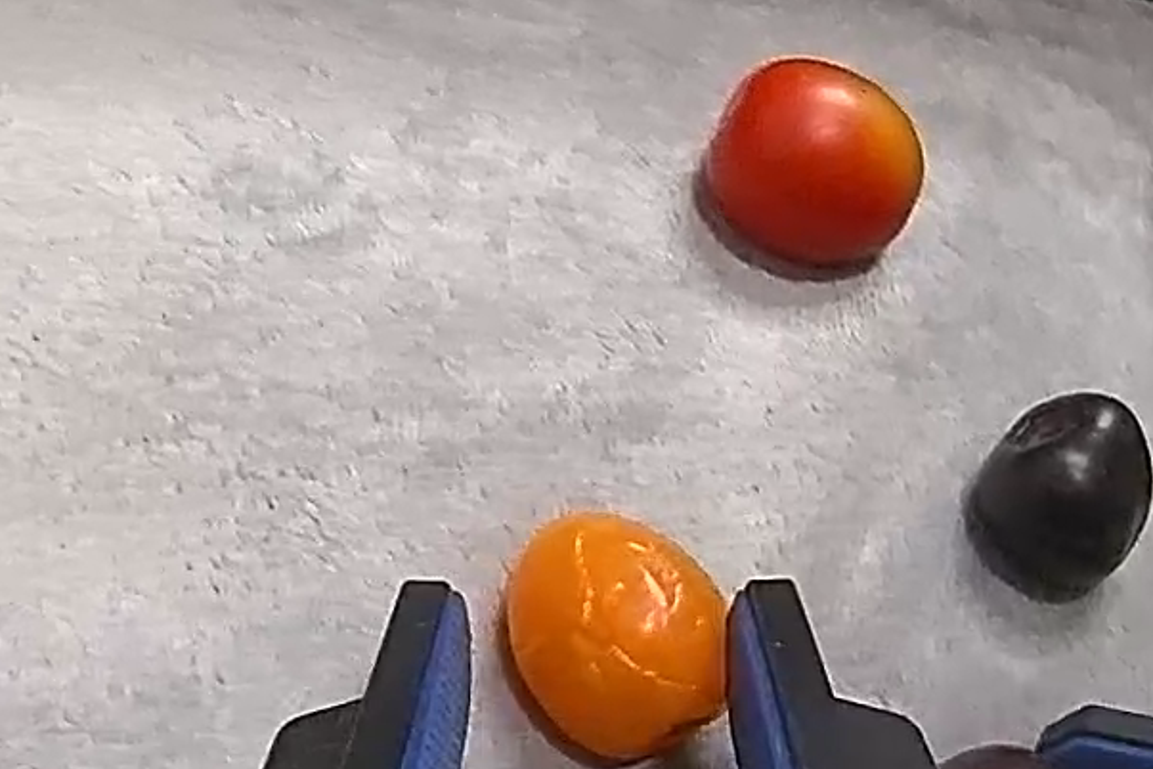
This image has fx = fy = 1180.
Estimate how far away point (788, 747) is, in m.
0.092
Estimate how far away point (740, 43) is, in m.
0.213
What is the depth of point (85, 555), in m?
0.123
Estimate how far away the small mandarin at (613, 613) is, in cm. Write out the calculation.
Physical size ≈ 2.8 cm
Endpoints: (611, 766), (616, 511)
Apparent size = √((616 − 611)² + (766 − 511)²) = 255 px
Depth = focal length × physical size / apparent size = 1180 × 2.8 / 255 = 13.0 cm
